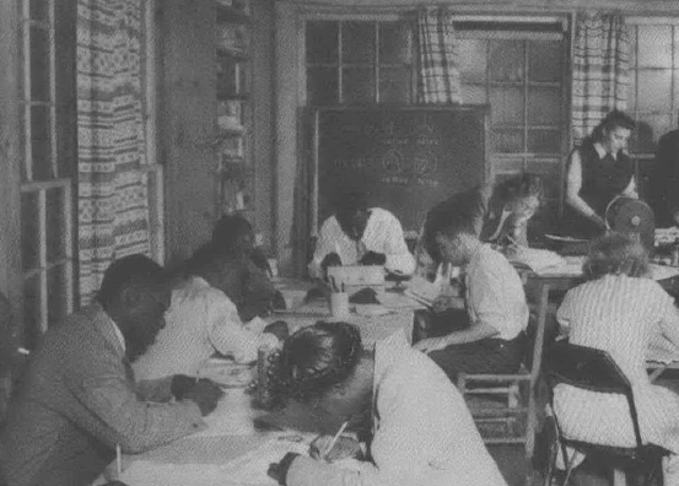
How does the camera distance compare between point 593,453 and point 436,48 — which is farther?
point 436,48

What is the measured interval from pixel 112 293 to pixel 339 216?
11.5ft

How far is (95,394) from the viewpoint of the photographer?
2944mm

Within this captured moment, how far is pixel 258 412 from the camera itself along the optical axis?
3.35 meters

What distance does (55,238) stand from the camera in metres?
5.27

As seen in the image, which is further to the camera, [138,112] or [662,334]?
[138,112]

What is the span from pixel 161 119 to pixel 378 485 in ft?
15.5

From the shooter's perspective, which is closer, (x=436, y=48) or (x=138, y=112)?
(x=138, y=112)

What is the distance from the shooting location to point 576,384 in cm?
373

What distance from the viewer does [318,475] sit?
2565 mm

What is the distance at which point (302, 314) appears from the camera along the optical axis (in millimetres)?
5018

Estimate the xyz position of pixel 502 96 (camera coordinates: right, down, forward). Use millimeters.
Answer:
(1361, -1222, 8776)

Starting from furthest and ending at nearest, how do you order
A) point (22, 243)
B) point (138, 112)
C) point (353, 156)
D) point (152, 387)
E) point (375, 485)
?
point (353, 156) → point (138, 112) → point (22, 243) → point (152, 387) → point (375, 485)

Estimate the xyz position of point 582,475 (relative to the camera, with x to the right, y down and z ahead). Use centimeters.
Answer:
(117, 112, 502)

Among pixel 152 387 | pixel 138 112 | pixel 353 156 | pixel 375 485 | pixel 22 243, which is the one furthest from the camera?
pixel 353 156

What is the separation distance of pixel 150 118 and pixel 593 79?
369 centimetres

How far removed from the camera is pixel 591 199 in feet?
25.2

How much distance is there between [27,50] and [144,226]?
4.96ft

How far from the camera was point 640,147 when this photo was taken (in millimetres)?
8716

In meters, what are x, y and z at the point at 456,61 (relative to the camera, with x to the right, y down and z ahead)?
(0.94, -1.45, 8.47)

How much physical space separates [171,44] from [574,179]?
302 cm

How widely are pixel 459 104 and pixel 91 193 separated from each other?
4011mm

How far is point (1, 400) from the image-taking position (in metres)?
3.90
